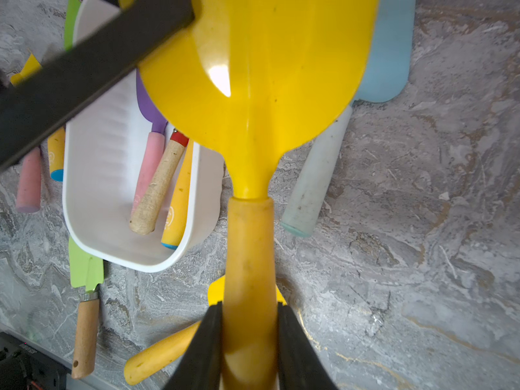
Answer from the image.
Query: Compute the x-y correction (tool frame, no approach) needed to point the gripper at the yellow shovel at (254, 77). A rough figure will do.
Result: 0cm right, 9cm up
Query: Tool tip moves 1cm along its heading. Still short of the yellow shovel at (254, 77) afterwards?
Result: yes
